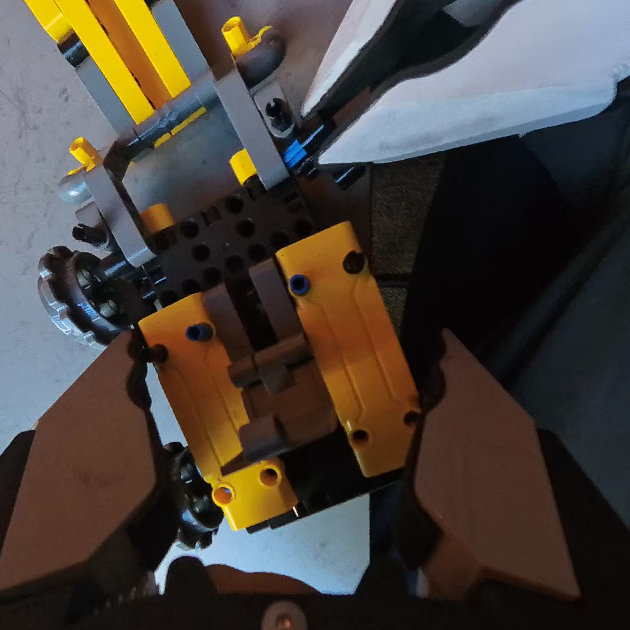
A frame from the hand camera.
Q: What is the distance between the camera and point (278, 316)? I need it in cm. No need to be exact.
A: About 11 centimeters
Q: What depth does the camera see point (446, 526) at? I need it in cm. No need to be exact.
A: About 6 centimeters
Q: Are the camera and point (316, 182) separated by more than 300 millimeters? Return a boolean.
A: False
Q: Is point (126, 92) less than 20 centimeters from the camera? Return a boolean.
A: True
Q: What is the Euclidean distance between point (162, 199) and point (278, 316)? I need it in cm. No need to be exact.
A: About 8 centimeters
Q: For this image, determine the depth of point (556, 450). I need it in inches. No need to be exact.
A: About 3 inches
